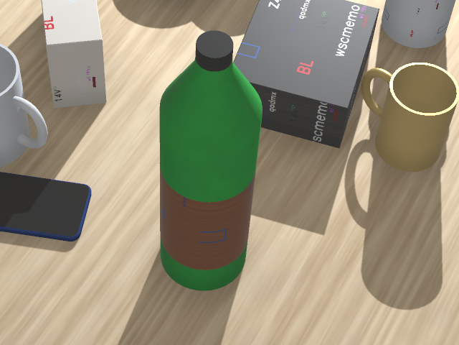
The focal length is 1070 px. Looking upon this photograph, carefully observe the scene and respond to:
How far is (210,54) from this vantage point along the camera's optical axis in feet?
2.761

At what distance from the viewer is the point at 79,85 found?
3.868ft

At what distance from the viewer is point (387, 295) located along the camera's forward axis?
107.9 centimetres

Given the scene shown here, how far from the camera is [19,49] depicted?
4.111 feet

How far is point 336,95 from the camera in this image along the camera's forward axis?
1143 millimetres

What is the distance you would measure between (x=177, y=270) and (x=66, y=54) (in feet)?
0.873

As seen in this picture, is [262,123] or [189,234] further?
[262,123]

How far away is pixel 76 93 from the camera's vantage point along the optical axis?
1.189m

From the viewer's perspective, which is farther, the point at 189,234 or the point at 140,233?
the point at 140,233

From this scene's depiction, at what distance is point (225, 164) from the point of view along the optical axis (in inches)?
35.73

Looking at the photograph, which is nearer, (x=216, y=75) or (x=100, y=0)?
(x=216, y=75)

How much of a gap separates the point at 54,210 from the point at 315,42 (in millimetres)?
342

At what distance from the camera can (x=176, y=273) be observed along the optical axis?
1.062m

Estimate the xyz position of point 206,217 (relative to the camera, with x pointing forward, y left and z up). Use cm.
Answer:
(96.7, 2.1, -4.1)

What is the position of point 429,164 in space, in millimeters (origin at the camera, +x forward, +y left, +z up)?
(1174, -220, 9)

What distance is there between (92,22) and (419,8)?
376 millimetres

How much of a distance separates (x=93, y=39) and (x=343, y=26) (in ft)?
0.932
